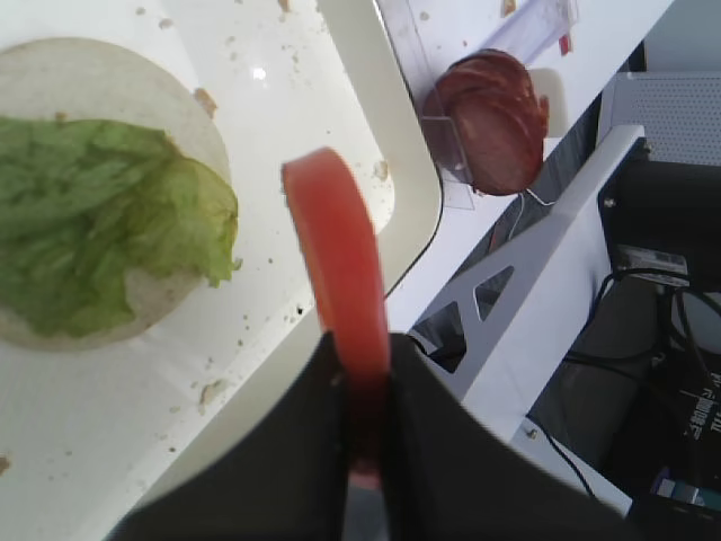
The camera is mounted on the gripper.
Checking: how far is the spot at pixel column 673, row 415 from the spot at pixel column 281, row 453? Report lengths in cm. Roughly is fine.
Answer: Roughly 324 cm
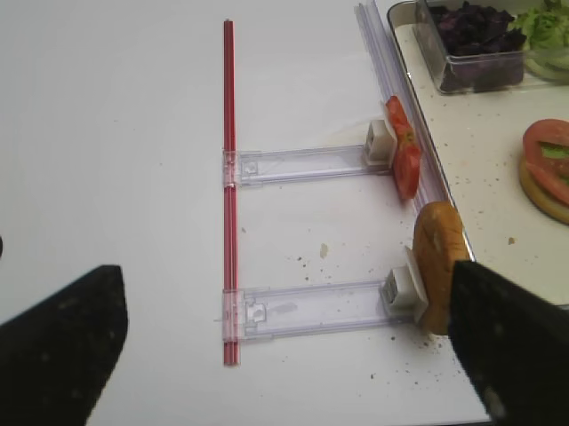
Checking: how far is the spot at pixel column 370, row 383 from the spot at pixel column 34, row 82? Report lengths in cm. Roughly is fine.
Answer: Roughly 46 cm
